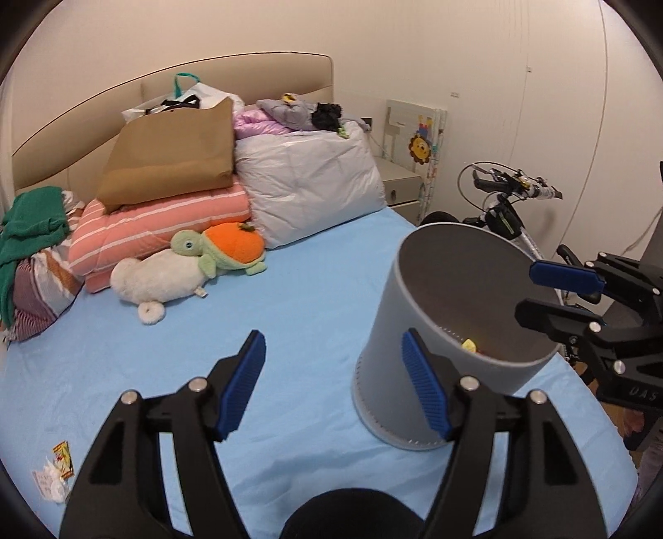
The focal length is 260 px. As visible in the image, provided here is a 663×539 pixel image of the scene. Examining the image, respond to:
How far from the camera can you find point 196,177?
560 millimetres

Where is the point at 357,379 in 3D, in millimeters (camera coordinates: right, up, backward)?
(39, -178, -386)

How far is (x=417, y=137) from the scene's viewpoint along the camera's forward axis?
1.25 meters

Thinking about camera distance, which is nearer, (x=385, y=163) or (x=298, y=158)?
(x=298, y=158)

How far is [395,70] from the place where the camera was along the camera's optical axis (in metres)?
1.16

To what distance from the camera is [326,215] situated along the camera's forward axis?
2.448 ft

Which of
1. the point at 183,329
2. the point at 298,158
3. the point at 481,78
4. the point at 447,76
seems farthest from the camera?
the point at 447,76

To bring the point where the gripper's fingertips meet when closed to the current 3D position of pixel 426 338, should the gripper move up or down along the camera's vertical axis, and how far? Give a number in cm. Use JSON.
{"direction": "down", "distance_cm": 2.1}

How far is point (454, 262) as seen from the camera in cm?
34.6

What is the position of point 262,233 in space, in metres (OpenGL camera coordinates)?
(-0.193, 0.100, -0.674)

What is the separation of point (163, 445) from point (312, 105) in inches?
38.02

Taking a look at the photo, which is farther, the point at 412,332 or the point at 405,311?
the point at 405,311

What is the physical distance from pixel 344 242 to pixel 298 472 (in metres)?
0.61

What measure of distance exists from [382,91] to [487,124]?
66.8 centimetres

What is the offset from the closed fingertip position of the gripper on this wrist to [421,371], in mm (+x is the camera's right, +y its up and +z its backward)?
(36, -7, 36)

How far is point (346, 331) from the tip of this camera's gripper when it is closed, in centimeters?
39.8

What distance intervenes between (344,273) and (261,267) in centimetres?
21.5

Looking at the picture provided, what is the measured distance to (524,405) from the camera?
0.06m

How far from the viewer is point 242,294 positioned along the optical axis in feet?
1.91

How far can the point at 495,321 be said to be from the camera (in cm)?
35.1

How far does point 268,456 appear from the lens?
1.031 feet

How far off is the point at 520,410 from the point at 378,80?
1620 mm

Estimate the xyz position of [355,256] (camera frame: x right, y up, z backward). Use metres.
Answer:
(0.061, 0.038, -0.706)

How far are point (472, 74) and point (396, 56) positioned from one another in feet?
1.65

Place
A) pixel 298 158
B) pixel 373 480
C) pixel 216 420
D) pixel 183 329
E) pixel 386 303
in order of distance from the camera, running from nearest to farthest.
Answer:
pixel 216 420, pixel 386 303, pixel 373 480, pixel 183 329, pixel 298 158

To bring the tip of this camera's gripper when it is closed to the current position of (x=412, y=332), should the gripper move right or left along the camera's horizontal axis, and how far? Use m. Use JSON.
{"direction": "right", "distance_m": 0.038}

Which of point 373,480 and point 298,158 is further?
point 298,158
